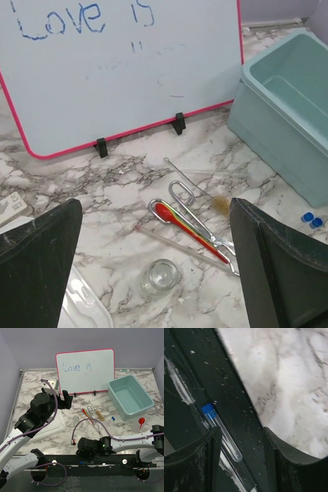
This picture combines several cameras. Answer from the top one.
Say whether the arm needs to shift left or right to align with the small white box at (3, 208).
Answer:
Left.
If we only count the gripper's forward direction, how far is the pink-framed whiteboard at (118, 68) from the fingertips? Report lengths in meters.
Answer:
~0.343m.
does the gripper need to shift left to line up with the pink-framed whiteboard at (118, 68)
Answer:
Yes.
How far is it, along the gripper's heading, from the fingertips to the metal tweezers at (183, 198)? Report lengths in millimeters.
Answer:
~202mm.
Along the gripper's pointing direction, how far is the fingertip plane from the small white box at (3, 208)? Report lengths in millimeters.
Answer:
~146mm.
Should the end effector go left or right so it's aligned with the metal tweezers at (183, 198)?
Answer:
Right.
